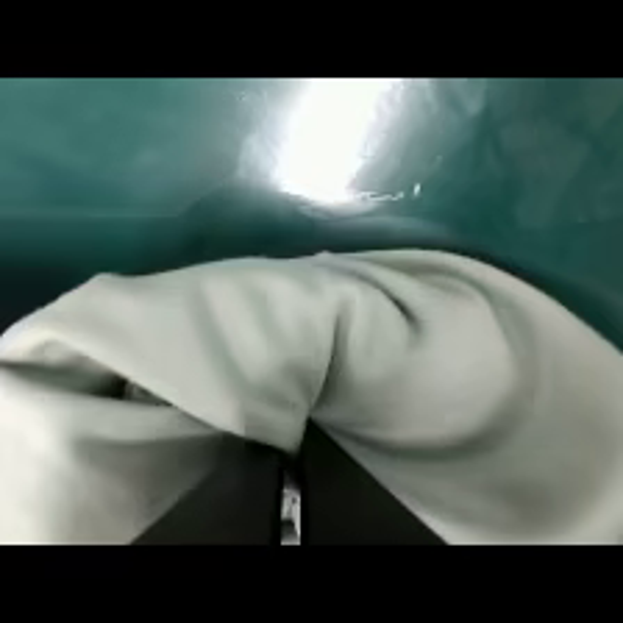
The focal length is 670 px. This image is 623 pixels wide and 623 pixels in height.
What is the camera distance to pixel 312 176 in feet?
0.593

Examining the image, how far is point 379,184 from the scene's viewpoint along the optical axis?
0.583 ft

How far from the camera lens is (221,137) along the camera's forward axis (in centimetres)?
18.2

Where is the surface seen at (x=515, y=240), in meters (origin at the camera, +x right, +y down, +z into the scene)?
(0.060, -0.022, 0.176)

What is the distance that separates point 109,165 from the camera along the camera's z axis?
0.192m

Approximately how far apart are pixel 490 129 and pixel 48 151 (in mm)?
124

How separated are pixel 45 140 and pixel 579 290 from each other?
15.5cm

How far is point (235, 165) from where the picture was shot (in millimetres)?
184

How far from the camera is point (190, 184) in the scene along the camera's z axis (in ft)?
0.621

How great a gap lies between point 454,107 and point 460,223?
1.18 inches

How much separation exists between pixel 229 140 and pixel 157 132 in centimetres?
2.1

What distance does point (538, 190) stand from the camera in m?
0.170

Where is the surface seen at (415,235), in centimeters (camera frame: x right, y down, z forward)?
(3.4, -2.4, 18.1)

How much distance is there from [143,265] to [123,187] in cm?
2.4

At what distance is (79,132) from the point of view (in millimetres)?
190

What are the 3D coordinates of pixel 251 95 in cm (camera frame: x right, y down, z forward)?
(-1.0, -6.0, 17.5)

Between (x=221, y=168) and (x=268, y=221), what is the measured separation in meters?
0.020

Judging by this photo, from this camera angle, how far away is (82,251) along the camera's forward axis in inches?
8.11
